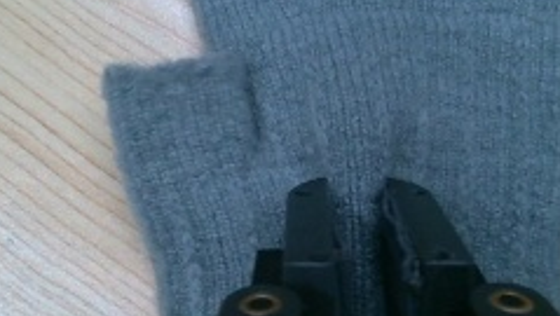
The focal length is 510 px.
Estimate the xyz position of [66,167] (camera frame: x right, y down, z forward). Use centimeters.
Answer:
(-5.0, 0.2, 12.3)

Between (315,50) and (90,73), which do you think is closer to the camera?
(315,50)

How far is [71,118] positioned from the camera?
12.6 cm

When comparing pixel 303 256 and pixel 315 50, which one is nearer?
pixel 303 256

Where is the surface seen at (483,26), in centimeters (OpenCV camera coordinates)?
(4.5, -2.9, 11.1)

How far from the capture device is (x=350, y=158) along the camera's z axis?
0.098 meters

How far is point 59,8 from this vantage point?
13.3cm

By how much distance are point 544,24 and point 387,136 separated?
0.152ft

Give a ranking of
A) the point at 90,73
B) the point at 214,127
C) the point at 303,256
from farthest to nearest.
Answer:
1. the point at 90,73
2. the point at 214,127
3. the point at 303,256

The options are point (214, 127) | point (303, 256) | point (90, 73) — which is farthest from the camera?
point (90, 73)

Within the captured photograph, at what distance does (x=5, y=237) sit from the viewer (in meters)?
0.119

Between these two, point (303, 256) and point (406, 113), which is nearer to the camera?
point (303, 256)

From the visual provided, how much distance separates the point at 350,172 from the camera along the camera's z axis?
0.098 meters

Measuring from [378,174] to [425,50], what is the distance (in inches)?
1.25

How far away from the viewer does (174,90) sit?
0.102 meters

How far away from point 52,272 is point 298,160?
0.063m

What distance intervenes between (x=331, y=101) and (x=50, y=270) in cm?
7.3

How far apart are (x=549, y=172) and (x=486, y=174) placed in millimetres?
14

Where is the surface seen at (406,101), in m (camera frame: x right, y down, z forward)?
(0.026, -0.012, 0.105)

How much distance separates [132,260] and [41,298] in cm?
2.2

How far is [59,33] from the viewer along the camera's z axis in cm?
13.2

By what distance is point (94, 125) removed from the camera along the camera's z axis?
0.411 ft

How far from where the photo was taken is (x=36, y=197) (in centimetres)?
12.1
